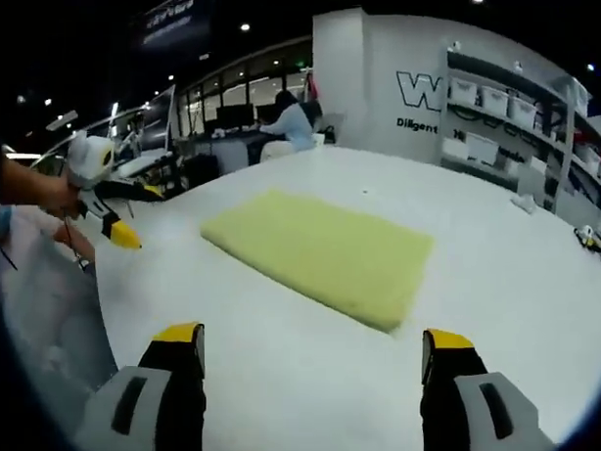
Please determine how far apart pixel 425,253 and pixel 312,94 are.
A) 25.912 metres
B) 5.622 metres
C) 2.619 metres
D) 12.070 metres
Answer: C) 2.619 metres
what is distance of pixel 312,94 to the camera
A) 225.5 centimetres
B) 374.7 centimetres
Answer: A) 225.5 centimetres
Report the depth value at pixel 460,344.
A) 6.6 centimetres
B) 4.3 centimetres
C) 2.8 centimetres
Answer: A) 6.6 centimetres
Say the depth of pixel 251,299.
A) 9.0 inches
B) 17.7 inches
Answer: A) 9.0 inches
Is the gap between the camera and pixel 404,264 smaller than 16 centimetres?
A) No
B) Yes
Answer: A) No
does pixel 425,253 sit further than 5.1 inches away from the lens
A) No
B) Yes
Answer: B) Yes
